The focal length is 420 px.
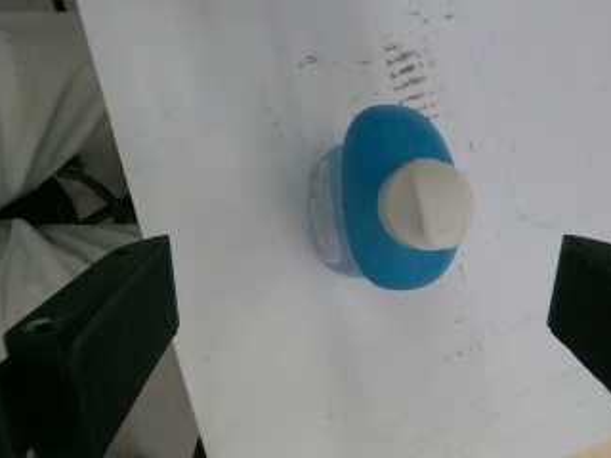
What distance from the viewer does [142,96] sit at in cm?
32.3

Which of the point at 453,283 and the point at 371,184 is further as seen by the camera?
the point at 453,283

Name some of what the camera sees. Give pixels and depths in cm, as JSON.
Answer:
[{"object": "bottle", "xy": [398, 201], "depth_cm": 14.3}]

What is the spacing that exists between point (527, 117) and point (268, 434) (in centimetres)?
34.2

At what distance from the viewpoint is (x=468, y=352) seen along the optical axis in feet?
1.124

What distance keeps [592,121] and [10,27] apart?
1.898 feet

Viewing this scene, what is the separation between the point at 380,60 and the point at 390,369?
255 millimetres

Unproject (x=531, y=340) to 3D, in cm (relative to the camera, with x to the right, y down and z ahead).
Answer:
(19.5, 9.6, 34.8)

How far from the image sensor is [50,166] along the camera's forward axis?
0.503 m

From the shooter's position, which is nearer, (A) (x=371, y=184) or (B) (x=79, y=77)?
(A) (x=371, y=184)

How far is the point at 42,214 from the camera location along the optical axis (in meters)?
0.537

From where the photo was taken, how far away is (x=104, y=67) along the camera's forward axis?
32.1 centimetres

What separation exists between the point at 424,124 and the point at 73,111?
0.434 metres

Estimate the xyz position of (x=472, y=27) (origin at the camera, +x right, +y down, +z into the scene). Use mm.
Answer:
(143, -173, 348)

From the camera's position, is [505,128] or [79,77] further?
[79,77]

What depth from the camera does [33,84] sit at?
1.446 ft

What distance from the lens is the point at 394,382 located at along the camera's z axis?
336mm

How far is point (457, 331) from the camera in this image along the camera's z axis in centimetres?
34.2
